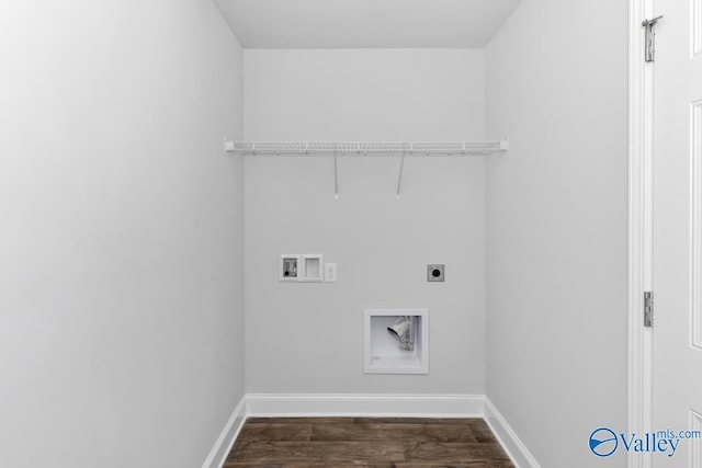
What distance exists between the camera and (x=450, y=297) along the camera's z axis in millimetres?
3010

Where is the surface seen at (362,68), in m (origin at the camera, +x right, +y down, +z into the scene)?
(0.08, -1.11, 2.97)

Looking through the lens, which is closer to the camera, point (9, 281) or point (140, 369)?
point (9, 281)

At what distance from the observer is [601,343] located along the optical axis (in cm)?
162

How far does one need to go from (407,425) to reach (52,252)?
2390 mm

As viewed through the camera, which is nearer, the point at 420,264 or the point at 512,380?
the point at 512,380

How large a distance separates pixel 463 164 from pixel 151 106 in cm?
202

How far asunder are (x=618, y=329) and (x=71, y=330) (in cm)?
168

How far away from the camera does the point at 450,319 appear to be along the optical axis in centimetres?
301

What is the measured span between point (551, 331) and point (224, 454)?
72.8 inches

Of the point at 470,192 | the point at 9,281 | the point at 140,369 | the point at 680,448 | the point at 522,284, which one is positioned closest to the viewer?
the point at 9,281

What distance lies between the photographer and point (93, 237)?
1244 mm

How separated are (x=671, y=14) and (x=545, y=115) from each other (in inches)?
30.5

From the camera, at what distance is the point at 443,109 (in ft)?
9.77

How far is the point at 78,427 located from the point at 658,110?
6.17 feet

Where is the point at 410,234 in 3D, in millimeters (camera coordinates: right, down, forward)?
(403, 0, 3004)

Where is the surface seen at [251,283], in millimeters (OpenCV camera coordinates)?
(-670, 333, 3004)

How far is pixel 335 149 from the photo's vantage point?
9.00 feet

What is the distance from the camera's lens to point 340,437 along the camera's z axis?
8.80ft

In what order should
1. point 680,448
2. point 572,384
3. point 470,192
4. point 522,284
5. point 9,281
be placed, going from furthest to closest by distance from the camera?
point 470,192
point 522,284
point 572,384
point 680,448
point 9,281

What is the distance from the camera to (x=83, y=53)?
3.92 feet

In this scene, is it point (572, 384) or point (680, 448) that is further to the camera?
point (572, 384)

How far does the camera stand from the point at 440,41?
2844 millimetres
